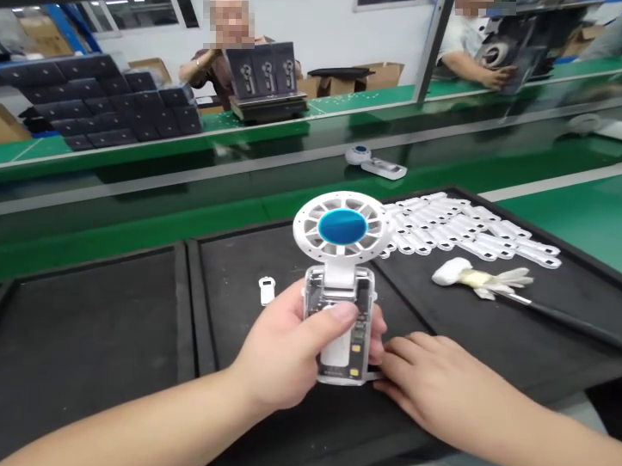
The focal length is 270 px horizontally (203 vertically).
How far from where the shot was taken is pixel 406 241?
1.494 feet

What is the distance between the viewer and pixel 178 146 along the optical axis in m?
1.04

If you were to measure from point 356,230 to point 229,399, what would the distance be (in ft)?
0.53

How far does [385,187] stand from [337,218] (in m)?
0.56

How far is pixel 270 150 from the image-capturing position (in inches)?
49.62

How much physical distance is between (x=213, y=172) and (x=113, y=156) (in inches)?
16.25

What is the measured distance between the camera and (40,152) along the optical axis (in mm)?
958

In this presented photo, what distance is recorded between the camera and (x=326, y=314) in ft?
0.52

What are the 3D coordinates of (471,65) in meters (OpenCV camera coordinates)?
(0.755, -1.045, 1.363)

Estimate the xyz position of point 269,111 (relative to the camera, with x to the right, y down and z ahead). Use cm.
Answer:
(-16.0, -61.4, 104.4)

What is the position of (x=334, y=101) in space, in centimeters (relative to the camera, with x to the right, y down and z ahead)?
(10.9, -82.1, 131.3)

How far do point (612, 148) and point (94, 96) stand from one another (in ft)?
5.19

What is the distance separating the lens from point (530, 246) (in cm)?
43.8

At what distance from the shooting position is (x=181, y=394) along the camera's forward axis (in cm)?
17.7

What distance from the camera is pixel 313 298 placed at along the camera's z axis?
0.18m

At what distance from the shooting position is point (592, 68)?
1.75 meters

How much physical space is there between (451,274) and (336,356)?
265mm

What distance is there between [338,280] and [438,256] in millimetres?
317
